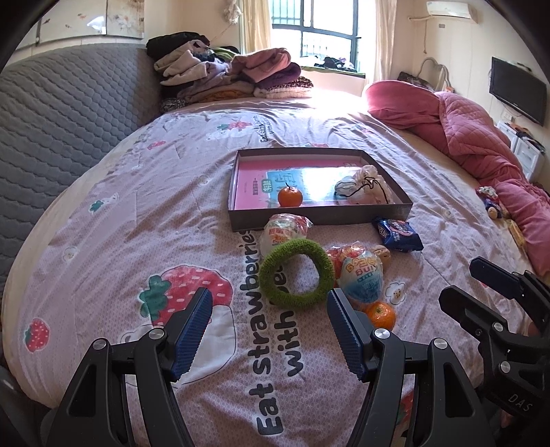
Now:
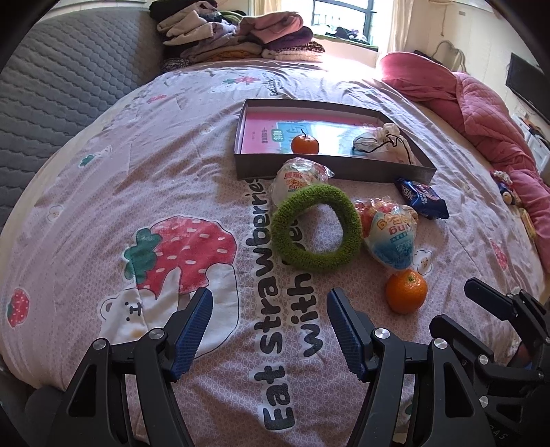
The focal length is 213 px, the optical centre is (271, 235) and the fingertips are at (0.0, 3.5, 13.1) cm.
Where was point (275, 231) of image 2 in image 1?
[262, 279]
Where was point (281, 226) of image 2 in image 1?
[266, 276]
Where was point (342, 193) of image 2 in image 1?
[315, 244]
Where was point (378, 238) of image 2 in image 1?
[347, 279]
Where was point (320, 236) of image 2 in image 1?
[301, 280]
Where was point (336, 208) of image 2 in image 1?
[311, 257]
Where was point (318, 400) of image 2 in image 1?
[301, 410]
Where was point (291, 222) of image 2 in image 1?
[276, 269]
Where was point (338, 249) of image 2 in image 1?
[315, 289]
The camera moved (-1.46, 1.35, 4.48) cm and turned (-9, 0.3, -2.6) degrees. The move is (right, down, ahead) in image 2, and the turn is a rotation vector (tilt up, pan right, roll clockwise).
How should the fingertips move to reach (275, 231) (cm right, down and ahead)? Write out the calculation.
Match in image 1: (262, 279)
Lens distortion: small
With the camera's turn undone = (262, 279) rotated by (9, -0.3, 2.6) degrees = (260, 244)
Shift in x = 260 - 275 = -15 px
Pixels from centre = 260 - 271 = -11 px
Depth = (focal length * move right - pixels from centre * move ahead) / shift = (213 * (-1.46) - (-11) * 4.48) / (-15) = (-310.98 - (-49.28)) / (-15) = -261.7 / (-15) = 17.4 cm
Right of the camera = (x - centre x) * depth / focal length = (275 - 271) * 17.4 / 213 = 0.3 cm
Down from the camera = (y - centre y) * depth / focal length = (231 - 235) * 17.4 / 213 = -0.3 cm
From the fingertips = (right, down, depth) - fingertips = (0.3, -0.3, 17.4) - (0.0, 3.5, 13.1) = (0.3, -3.8, 4.3) cm
If I closed now, would that point be between the fingertips? no
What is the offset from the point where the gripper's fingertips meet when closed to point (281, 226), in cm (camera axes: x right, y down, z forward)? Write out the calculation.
Match in image 1: (266, 276)
Lens distortion: small
With the camera's turn undone = (266, 276) rotated by (9, -0.3, 2.6) degrees = (264, 242)
Shift in x = 264 - 281 = -17 px
Pixels from centre = 264 - 271 = -7 px
Depth = (focal length * move right - pixels from centre * move ahead) / shift = (213 * (-1.46) - (-7) * 4.48) / (-17) = (-310.98 - (-31.36)) / (-17) = -279.62 / (-17) = 16.4 cm
Right of the camera = (x - centre x) * depth / focal length = (281 - 271) * 16.4 / 213 = 0.8 cm
Down from the camera = (y - centre y) * depth / focal length = (226 - 235) * 16.4 / 213 = -0.7 cm
From the fingertips = (right, down, depth) - fingertips = (0.8, -0.7, 16.4) - (0.0, 3.5, 13.1) = (0.8, -4.2, 3.3) cm
If I closed now, would that point be between the fingertips? no
